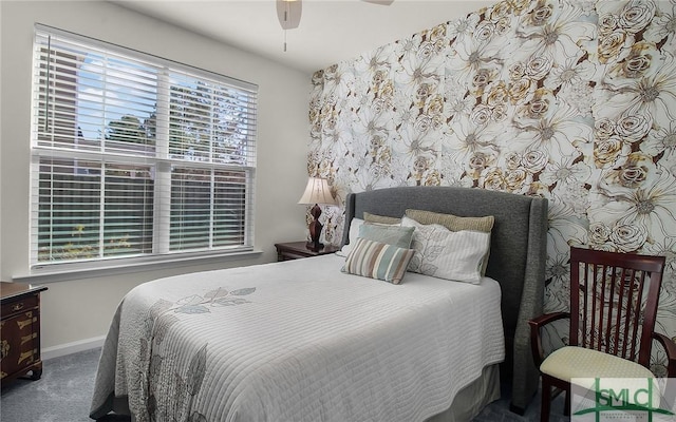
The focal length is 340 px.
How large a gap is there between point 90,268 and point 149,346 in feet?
5.15

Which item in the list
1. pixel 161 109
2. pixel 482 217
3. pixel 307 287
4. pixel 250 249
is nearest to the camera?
pixel 307 287

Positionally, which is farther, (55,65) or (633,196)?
(55,65)

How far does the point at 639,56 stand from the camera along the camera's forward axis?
193cm

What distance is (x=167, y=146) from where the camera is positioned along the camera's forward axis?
297 cm

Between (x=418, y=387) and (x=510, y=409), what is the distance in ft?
3.26

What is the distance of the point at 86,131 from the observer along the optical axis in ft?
8.38

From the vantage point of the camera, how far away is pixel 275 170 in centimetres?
375

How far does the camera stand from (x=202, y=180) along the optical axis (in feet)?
10.6

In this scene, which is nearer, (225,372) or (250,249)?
(225,372)

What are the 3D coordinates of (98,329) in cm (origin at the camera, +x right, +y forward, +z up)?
(-189, 266, -94)

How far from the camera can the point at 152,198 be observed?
2924 mm

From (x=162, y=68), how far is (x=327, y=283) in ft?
7.83

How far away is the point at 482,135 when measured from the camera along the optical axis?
2.57 meters

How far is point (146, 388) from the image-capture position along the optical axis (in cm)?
142

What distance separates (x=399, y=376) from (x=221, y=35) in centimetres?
314

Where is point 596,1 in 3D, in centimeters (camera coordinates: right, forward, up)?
(159, 208, 129)

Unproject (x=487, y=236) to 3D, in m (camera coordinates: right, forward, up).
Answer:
(0.97, 2.18, -0.17)

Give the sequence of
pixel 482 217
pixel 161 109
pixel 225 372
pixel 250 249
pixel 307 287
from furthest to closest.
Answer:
1. pixel 250 249
2. pixel 161 109
3. pixel 482 217
4. pixel 307 287
5. pixel 225 372

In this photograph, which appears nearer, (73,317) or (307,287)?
(307,287)

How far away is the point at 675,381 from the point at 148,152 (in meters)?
3.61

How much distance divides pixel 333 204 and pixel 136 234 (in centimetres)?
182

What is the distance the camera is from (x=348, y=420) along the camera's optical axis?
115 centimetres
